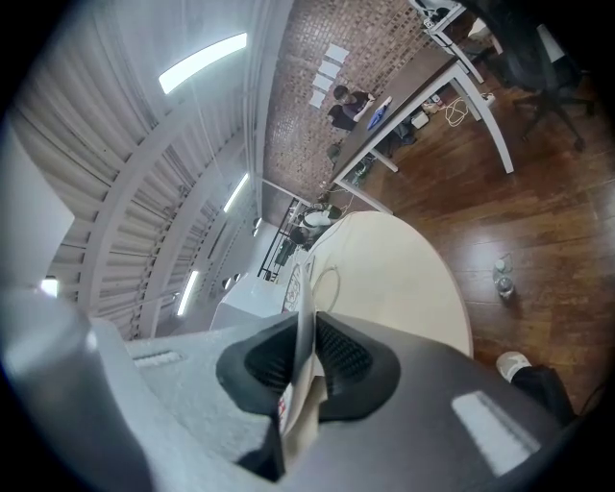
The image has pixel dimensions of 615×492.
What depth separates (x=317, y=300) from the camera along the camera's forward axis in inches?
18.18

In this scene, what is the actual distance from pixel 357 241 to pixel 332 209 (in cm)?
168.8

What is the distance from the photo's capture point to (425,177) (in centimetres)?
107.8

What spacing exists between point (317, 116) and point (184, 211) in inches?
123.70

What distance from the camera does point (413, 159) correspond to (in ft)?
4.253

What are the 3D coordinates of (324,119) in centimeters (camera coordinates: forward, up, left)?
(229.2, 234.6, -26.4)

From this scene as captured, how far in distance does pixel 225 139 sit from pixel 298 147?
5.628ft

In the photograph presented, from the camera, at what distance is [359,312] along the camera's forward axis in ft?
0.908

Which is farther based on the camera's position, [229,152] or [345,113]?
[229,152]

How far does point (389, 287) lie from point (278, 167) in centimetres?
473.6

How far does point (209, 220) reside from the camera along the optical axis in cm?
369.6

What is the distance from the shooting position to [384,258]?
0.921 ft

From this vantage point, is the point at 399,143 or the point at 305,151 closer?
the point at 399,143

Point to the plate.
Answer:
[305, 287]

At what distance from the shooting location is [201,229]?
11.359ft

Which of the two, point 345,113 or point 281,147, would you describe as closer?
point 345,113

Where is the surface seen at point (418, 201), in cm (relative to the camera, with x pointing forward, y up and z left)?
(109.1, 36.2, -95.6)

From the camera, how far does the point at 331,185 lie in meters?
4.100
